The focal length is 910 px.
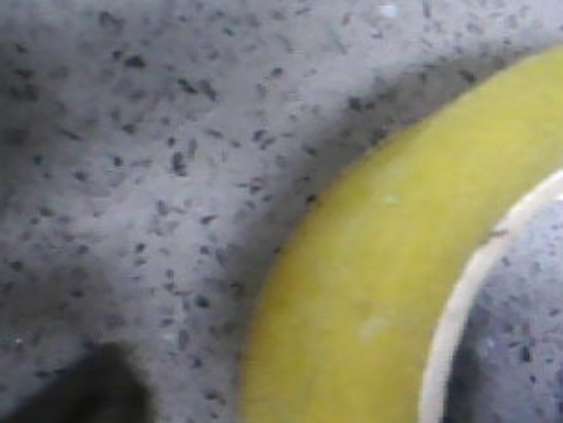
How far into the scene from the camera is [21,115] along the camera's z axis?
149mm

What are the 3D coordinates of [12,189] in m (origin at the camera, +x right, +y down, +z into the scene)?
(-0.041, -0.003, 0.147)

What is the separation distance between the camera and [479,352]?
15.8cm

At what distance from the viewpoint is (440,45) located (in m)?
0.163

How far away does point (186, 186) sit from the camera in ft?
0.499

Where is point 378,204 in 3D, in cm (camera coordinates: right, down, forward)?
(1.2, -0.1, 10.9)

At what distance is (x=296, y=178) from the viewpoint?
15.6 cm

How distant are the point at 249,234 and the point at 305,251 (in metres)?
0.025

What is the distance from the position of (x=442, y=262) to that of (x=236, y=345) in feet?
0.174

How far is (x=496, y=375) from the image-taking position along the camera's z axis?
158mm

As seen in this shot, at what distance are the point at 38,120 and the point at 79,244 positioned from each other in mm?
20

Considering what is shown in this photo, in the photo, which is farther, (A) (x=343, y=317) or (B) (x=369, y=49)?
(B) (x=369, y=49)

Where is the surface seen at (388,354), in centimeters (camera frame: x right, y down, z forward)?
(1.2, 1.7, 10.5)

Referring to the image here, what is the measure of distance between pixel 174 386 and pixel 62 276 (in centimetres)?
2.5

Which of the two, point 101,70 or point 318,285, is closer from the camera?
point 318,285

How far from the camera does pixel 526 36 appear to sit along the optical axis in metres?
0.166

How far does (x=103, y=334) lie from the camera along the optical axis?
14.8 centimetres

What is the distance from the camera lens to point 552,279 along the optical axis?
162 millimetres

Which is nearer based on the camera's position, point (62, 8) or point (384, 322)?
point (384, 322)
